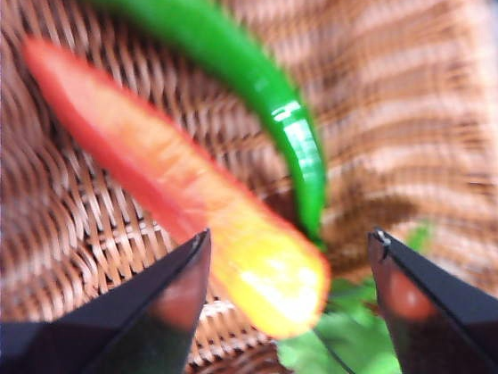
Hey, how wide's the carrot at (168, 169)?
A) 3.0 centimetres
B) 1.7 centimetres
A
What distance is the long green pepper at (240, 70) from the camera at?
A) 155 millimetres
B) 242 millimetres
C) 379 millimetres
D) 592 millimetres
A
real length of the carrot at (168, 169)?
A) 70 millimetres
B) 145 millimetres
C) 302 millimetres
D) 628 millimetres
B
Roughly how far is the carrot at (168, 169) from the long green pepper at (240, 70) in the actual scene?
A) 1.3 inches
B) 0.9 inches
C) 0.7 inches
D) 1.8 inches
D
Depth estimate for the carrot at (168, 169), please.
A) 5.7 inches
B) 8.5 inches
A
